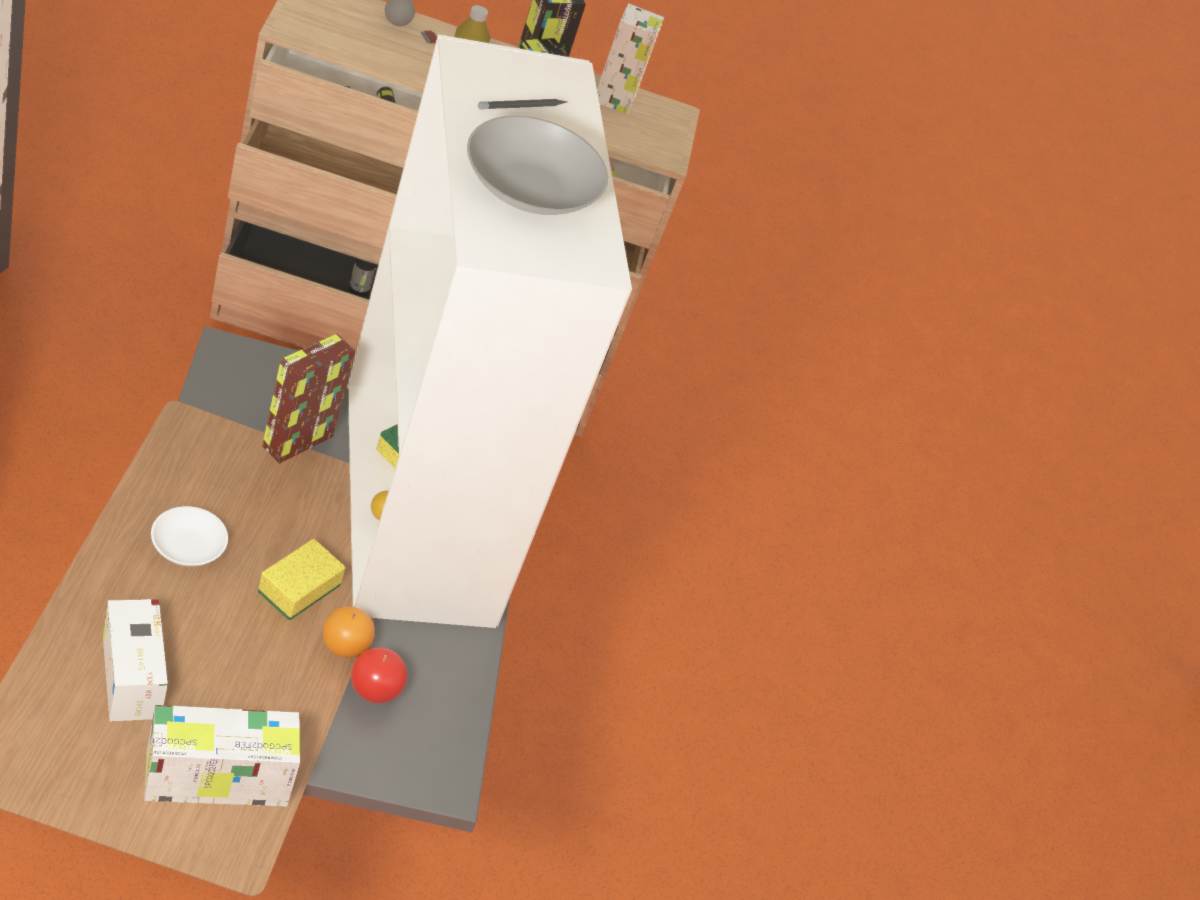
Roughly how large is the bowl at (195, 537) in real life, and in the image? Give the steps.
True span ≈ 9.5 cm
Endpoints: (151, 537), (227, 537)
Apparent span = 227 - 151 = 76 px
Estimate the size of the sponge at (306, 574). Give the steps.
True span ≈ 10.1 cm
Endpoints: (268, 601), (333, 556)
Apparent span = √((333 - 268)² + (601 - 556)²) = 79 px
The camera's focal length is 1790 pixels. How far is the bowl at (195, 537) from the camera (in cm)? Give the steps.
Distance from the camera = focal length × true span / apparent span = 1790 × 9.5 / 76 = 223.8 cm
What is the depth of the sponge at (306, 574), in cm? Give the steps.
Distance from the camera = focal length × true span / apparent span = 1790 × 10.1 / 79 = 228.8 cm
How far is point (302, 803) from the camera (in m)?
3.033
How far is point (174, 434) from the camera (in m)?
2.436
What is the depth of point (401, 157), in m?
3.305
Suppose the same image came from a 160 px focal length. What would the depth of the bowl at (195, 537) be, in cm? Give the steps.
Distance from the camera = focal length × true span / apparent span = 160 × 9.5 / 76 = 20.0 cm
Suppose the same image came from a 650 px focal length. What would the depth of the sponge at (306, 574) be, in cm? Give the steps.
Distance from the camera = focal length × true span / apparent span = 650 × 10.1 / 79 = 83.1 cm
